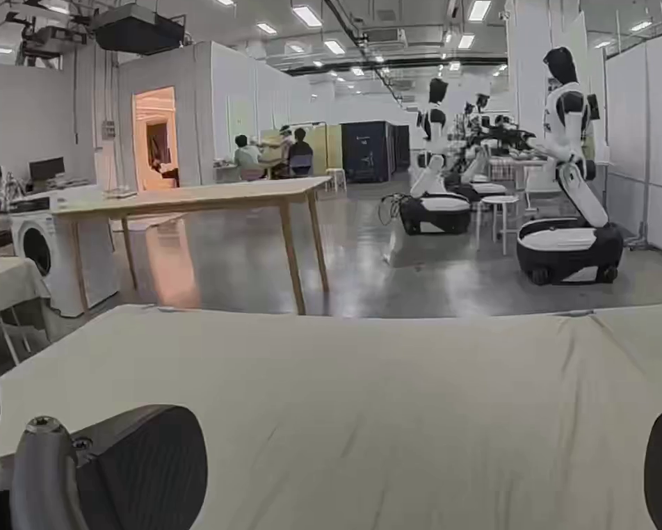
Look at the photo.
### What's the depth to point 281,293? Report lengths in metres. Number only.
2.87

### How far back from the lens is point 225,451? Report lengths in metres. Number only.
0.65

### Please determine whether point 218,462 is closer to the camera than point 638,267. True or false?
true

### what depth is point 577,263 at
Report lengths in metres. Number only.
2.11

### what depth is point 319,96 at
Report lengths in metres. Number only.
8.22

### Estimate the distance between the camera and point 615,195. Report lengths in metres. Number only.
3.07

